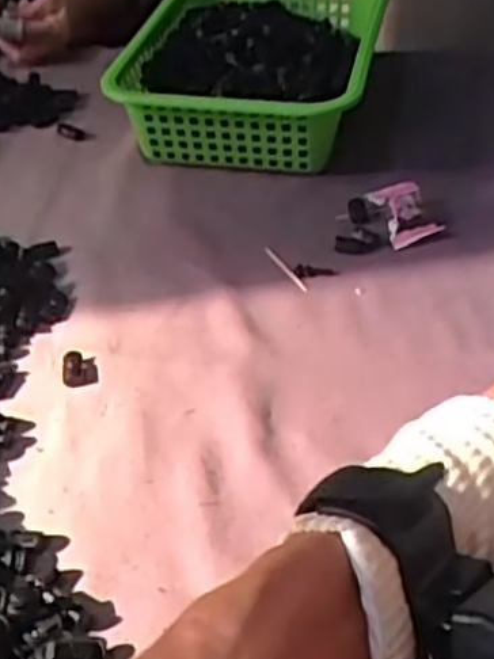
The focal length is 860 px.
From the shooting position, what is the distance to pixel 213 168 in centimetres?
77.6

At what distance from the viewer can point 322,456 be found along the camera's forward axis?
515 millimetres

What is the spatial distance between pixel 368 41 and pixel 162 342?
1.260ft

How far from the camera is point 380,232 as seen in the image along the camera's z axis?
27.41 inches

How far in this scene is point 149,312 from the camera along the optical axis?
623mm

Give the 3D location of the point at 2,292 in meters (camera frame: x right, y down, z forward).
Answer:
(-0.174, -0.026, 0.614)

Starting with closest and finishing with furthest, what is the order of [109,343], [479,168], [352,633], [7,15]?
[352,633], [109,343], [479,168], [7,15]

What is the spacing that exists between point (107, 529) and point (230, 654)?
0.288 meters

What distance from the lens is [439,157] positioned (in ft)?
2.755

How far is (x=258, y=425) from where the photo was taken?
0.531 m

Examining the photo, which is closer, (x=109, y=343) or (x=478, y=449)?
(x=478, y=449)

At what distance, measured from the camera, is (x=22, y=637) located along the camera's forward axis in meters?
0.414

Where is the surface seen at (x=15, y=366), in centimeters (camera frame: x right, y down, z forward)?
(-15.8, 2.6, 58.6)

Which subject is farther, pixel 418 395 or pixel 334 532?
pixel 418 395

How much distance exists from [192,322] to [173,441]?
0.112 meters

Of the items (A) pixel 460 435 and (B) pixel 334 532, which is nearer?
(B) pixel 334 532

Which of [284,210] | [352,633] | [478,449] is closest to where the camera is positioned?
[352,633]

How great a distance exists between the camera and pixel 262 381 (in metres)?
0.562

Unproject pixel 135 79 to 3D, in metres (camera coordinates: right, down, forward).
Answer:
(-0.100, -0.223, 0.785)

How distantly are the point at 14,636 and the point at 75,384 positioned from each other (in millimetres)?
189

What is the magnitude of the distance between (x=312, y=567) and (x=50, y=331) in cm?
40.8

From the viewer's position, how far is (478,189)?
0.752 meters

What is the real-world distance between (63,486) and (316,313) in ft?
0.726
